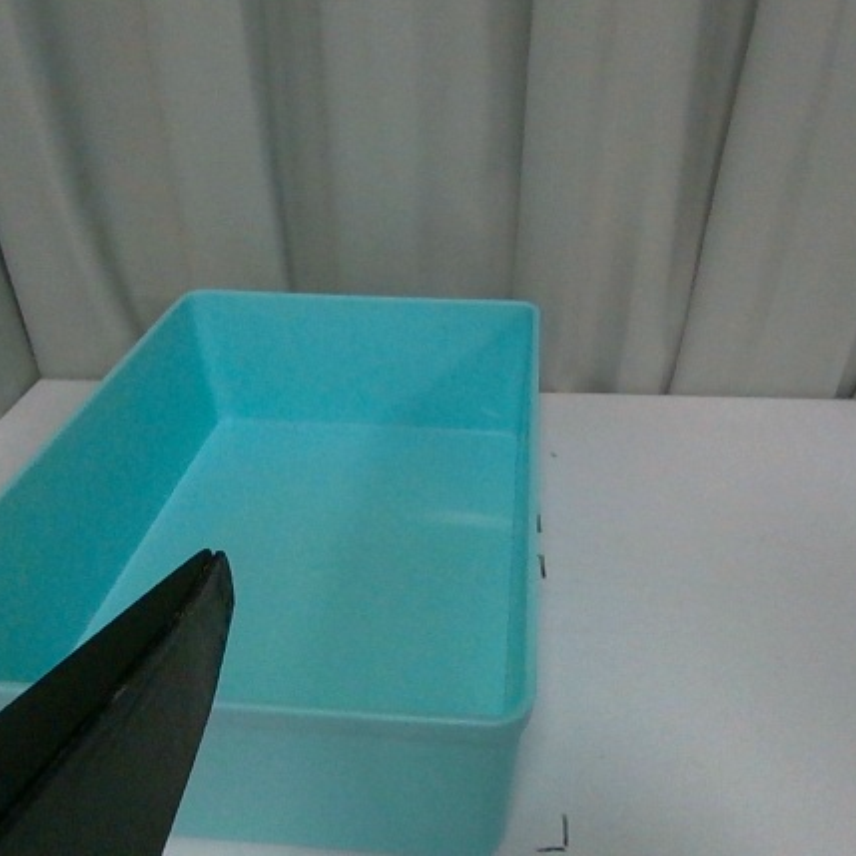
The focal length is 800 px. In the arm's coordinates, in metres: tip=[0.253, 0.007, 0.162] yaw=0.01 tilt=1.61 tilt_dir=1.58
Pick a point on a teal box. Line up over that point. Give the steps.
Teal box: at (358, 304)
Where the gripper would land: below the picture
Error right in the picture ≈ -0.074 m
Error up in the picture ≈ 0.410 m
Picture right, in the arm's axes = (cos(yaw), sin(yaw)) = (cos(0.01), sin(0.01)) = (1.000, 0.010)
Picture up, in the arm's axes = (-sin(yaw), cos(yaw)) = (-0.010, 1.000)
Move = error right × picture right + error up × picture up = -0.074 × (1.000, 0.010) + 0.410 × (-0.010, 1.000) = (-0.078, 0.409) m
Goal = tip + move = (0.253, 0.007) + (-0.078, 0.409) = (0.175, 0.416) m
Length of the move = √((-0.078)² + 0.409²) = 0.416 m
Lined up to begin with (within 0.02 m)? 0.416 ≥ 0.02, so no
